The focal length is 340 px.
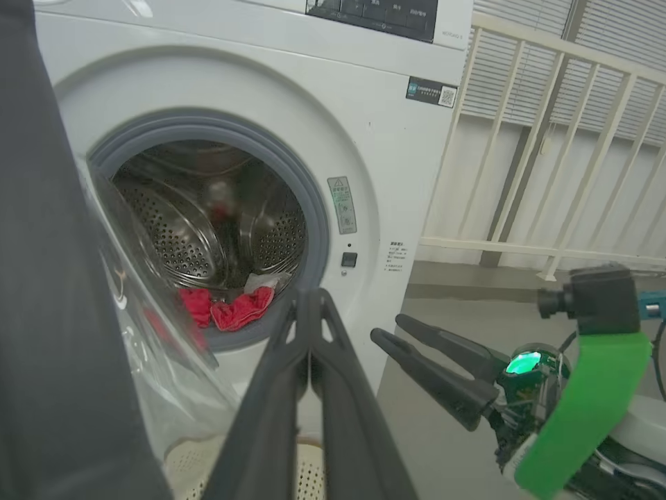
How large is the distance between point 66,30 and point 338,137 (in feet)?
1.00

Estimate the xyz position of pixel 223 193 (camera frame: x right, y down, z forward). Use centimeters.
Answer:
(-24.7, -12.8, 75.0)

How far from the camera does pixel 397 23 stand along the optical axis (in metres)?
0.38

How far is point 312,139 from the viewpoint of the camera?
0.41 metres

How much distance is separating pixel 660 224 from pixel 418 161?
1637 mm

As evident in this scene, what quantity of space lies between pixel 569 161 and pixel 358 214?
49.97 inches

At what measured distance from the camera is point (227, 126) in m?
0.38

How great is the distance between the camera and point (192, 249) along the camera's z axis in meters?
0.79

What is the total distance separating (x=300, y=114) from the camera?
394mm

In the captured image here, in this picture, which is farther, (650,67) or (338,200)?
(650,67)

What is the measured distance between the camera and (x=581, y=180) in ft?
4.51

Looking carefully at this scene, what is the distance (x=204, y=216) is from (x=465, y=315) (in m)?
1.01

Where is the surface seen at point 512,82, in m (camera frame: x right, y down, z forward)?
(0.625, -0.584, 1.187)

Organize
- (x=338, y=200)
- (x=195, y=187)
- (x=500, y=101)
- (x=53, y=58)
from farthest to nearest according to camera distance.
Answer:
(x=500, y=101) > (x=195, y=187) > (x=338, y=200) > (x=53, y=58)

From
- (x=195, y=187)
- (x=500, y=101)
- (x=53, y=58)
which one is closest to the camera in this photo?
(x=53, y=58)

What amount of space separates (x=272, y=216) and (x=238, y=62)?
45.2 cm

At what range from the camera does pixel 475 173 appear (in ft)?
4.64

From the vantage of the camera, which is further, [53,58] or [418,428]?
[418,428]

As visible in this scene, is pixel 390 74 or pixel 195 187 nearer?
pixel 390 74

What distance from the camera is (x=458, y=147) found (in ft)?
4.50

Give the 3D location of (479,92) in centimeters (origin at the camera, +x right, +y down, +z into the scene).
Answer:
(52.4, -56.7, 122.4)

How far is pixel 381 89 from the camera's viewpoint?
0.40 metres

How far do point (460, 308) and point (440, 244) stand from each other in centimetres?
27.9
